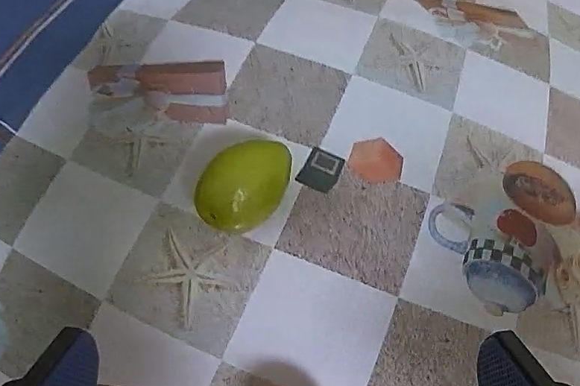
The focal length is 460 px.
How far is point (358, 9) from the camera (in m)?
0.31
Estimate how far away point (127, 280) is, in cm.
21.7
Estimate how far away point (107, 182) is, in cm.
24.2
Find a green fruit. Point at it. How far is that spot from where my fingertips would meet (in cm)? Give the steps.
Where the fingertips would meet: pixel (283, 316), depth ≈ 13.1 cm
Green fruit: pixel (244, 181), depth ≈ 20.7 cm
Forward = object depth − fingertip depth = 20.7 − 13.1 = 7.6 cm
Right of the fingertips ≈ -1.7 cm
Down from the fingertips ≈ -4.2 cm
Total distance = √(forward² + right² + down²) = √(7.6² + (-1.7)² + (-4.2)²) = 8.8 cm
